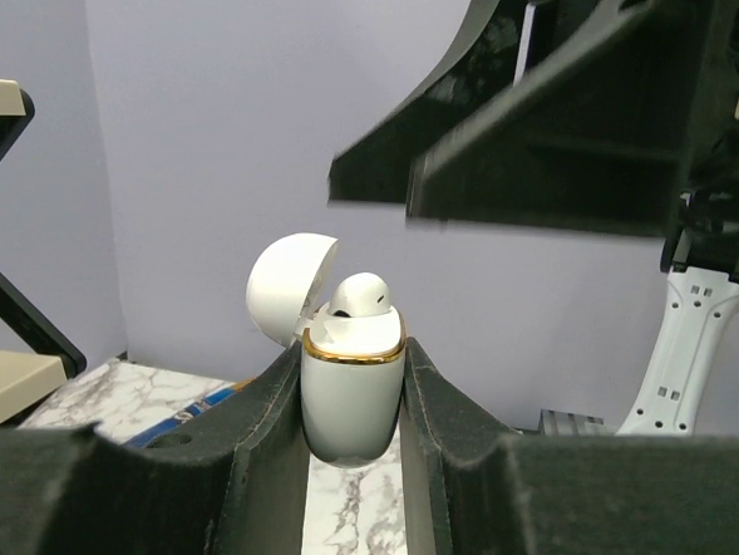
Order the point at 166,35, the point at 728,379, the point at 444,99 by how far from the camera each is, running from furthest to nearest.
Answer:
1. the point at 166,35
2. the point at 728,379
3. the point at 444,99

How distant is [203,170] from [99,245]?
230mm

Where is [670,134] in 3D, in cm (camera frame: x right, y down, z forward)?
(8.3, -3.9, 13.4)

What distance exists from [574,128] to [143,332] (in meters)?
0.91

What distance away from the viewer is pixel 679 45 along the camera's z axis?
130 mm

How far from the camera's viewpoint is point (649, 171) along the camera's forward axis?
0.453 feet

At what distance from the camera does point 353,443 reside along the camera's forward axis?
0.364 ft

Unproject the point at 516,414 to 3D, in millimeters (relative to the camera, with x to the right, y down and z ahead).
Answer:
(232, 217, 766)

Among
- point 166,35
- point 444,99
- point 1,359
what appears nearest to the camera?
point 444,99

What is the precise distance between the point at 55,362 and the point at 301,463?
0.35 meters

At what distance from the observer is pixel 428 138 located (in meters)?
0.17

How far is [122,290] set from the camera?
0.89m

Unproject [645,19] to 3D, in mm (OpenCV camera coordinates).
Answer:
(70, -65, 123)

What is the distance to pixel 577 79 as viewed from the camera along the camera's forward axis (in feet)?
0.41

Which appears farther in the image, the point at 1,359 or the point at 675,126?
the point at 1,359

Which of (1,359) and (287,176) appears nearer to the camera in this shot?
(1,359)

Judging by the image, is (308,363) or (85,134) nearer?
(308,363)

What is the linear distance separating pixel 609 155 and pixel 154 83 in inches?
30.68

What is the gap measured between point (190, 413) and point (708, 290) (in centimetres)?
61.7

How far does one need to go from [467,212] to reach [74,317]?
0.84 metres

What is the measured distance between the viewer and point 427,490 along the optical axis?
65 millimetres

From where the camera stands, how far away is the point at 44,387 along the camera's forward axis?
1.220ft

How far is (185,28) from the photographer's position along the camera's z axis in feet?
2.36
